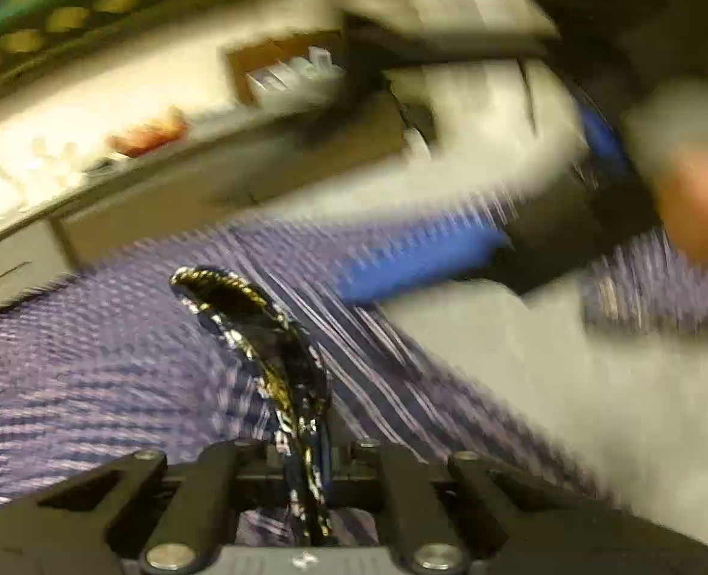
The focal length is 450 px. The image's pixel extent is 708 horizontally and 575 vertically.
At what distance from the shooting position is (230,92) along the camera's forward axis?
56.14 inches

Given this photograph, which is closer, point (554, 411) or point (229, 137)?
point (554, 411)

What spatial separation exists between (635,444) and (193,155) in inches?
47.89

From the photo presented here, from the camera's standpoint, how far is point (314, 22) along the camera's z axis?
1453 millimetres

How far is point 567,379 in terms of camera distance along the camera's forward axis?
206mm

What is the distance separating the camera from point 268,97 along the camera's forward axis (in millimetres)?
1235

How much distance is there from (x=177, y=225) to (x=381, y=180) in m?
0.875

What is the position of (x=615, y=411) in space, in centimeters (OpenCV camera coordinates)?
(12.6, 5.5, 18.2)

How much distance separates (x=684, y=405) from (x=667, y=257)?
144 mm

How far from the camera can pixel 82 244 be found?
1.084 metres

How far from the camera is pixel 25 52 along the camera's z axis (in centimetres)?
97.1

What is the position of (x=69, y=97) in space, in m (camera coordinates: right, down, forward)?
(-0.907, -0.650, 1.165)

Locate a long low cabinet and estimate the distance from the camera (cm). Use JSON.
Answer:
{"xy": [20, 266], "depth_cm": 102.8}

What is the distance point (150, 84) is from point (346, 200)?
120.7 centimetres

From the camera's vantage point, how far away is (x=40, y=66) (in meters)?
1.027

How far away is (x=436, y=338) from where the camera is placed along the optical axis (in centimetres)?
25.5

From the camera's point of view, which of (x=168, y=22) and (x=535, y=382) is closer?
(x=535, y=382)

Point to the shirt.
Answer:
(74, 369)

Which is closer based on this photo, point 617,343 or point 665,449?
point 665,449
